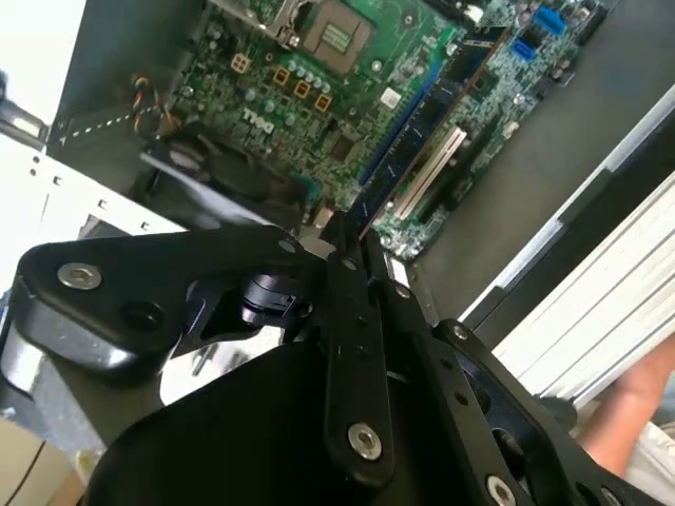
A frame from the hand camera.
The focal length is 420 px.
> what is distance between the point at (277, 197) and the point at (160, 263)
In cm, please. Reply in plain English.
As the crow flies, the point at (277, 197) to the point at (160, 263) is 18.4 centimetres.
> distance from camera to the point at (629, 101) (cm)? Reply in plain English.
The depth of the point at (629, 101) is 23.8 centimetres.
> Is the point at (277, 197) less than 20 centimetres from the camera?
no
